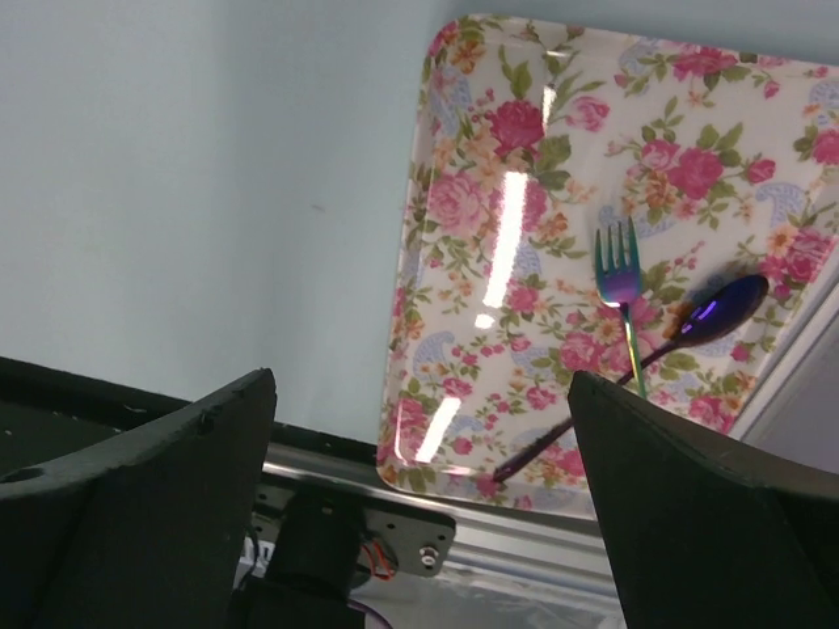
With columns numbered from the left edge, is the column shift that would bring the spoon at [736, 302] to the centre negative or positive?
Negative
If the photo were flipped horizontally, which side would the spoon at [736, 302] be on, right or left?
Left
